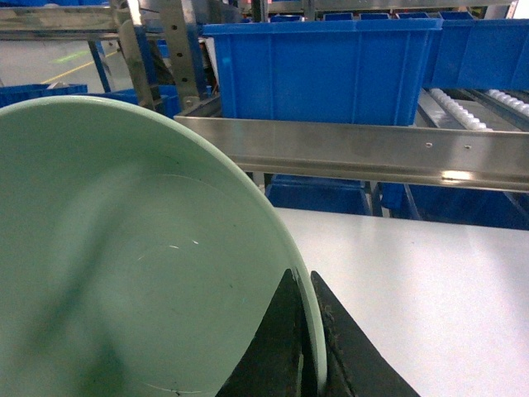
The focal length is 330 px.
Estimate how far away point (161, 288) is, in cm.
12.3
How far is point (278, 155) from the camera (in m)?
0.588
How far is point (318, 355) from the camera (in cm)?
7.4
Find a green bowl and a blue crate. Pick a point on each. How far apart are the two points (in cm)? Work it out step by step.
Green bowl: pixel (145, 255), depth ≈ 12.4 cm
Blue crate: pixel (329, 70), depth ≈ 51.6 cm
Gap in the image plane ≈ 26.7 cm
Depth gap = 51.6 − 12.4 = 39.2 cm
Total distance = √(gap in the image plane² + depth gap²) = √(26.7² + 39.2²) = 47.4 cm
